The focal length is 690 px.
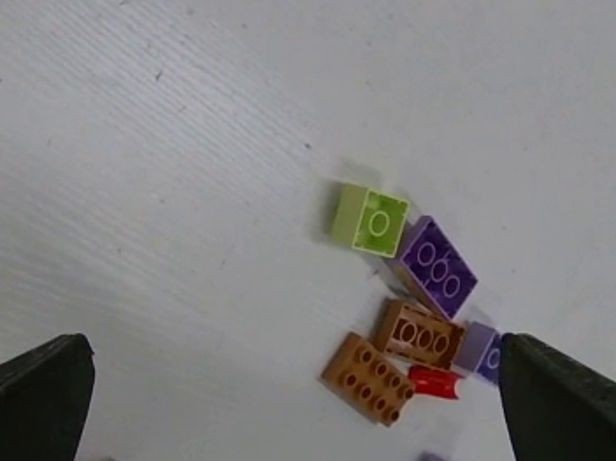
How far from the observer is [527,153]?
44.7 cm

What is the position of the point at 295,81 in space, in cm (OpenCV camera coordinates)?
(-0.6, -7.1, 33.4)

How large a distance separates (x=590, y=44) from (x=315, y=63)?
22.9 cm

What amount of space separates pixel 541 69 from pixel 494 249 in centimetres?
11.8

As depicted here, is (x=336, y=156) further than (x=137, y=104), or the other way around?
(x=336, y=156)

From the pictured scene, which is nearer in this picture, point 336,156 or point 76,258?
point 76,258

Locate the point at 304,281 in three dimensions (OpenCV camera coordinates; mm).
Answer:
(-2, 27, 361)

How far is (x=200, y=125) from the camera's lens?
310 millimetres

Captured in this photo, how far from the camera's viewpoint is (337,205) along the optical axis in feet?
1.183

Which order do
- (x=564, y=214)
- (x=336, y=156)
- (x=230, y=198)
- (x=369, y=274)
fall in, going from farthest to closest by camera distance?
(x=564, y=214) → (x=369, y=274) → (x=336, y=156) → (x=230, y=198)

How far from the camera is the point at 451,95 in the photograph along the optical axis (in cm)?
39.7

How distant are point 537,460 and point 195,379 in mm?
236

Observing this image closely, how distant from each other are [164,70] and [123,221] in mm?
66

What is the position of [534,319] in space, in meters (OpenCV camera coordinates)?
(0.164, 0.065, 0.492)

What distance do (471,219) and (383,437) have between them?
14.7 centimetres

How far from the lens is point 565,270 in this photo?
0.502 m

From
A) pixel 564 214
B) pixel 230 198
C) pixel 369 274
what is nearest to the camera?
pixel 230 198

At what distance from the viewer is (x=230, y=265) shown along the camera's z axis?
33.3 cm

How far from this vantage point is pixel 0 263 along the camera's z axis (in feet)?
0.888

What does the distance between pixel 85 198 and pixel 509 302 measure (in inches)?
11.91

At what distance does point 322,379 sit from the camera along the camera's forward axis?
0.382 meters

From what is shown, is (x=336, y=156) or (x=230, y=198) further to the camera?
(x=336, y=156)

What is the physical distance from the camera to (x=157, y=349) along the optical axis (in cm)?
31.8
